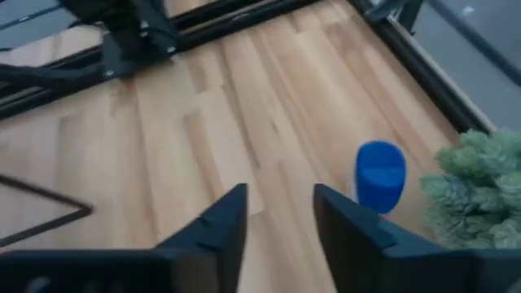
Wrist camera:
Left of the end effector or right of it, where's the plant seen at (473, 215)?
right
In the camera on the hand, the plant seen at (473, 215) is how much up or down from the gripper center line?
down: 5.9 cm
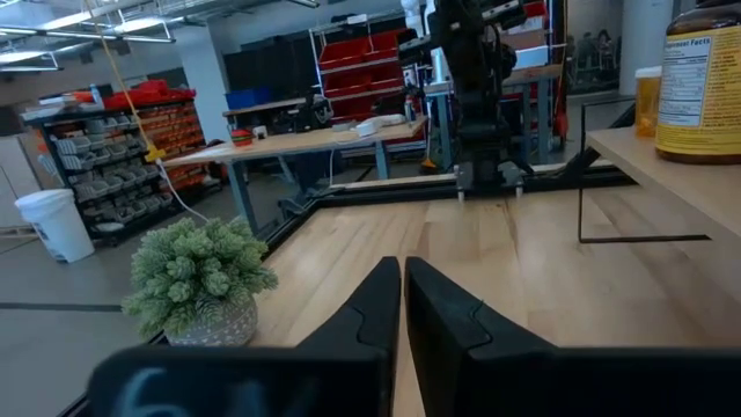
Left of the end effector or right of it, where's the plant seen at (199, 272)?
left
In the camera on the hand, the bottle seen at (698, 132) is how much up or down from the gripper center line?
up: 1.5 cm
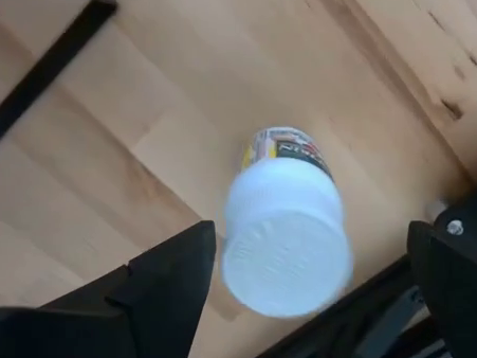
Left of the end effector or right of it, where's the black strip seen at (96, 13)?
left
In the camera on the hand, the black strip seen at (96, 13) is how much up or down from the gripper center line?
up: 7.2 cm
